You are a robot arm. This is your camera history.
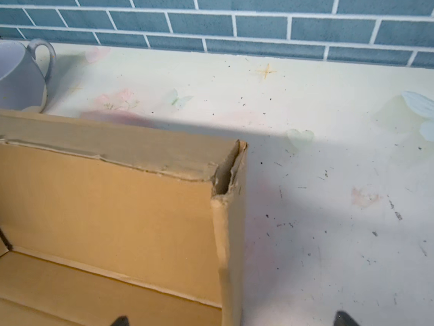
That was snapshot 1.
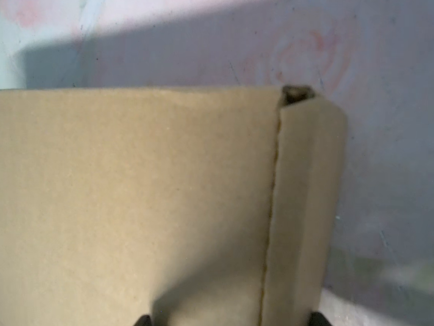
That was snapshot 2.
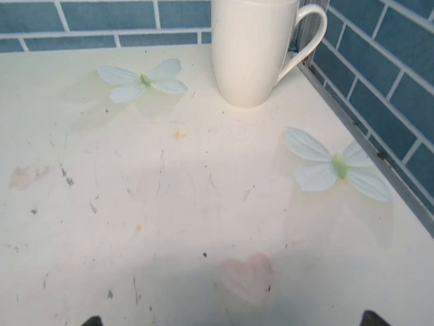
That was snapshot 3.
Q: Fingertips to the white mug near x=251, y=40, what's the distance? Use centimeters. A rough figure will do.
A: Approximately 23 centimeters
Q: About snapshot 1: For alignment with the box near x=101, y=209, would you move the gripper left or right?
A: Left
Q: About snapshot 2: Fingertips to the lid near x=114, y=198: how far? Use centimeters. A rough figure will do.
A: Approximately 6 centimeters
